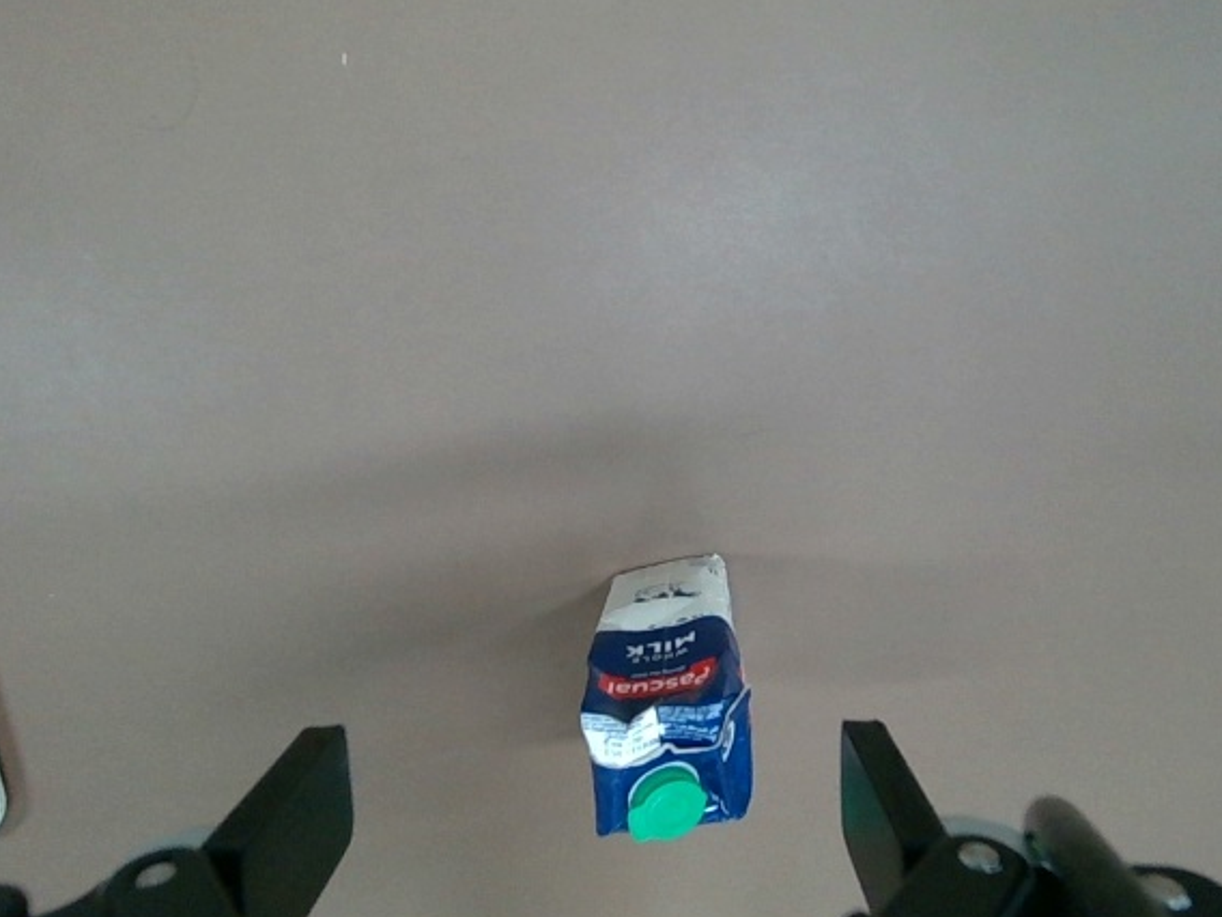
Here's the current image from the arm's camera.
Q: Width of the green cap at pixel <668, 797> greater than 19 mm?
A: yes
